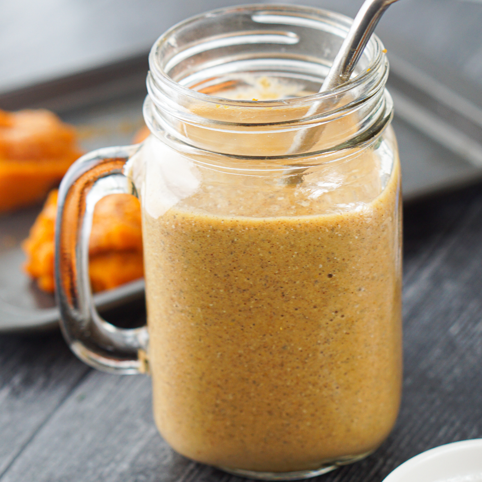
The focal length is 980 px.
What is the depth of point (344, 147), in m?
0.266
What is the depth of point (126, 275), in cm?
40.3
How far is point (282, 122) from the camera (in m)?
0.257
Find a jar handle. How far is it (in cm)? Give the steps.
Pixel: (76, 264)
Edges: (86, 154), (99, 368)
Size in pixels = sqrt((99 - 86)^2 + (368 - 154)^2) = 214 px
Actual size: about 7.0 cm
Distance = focal length * actual size / size in pixels = 980 * 7.0 / 214 = 32.1 cm
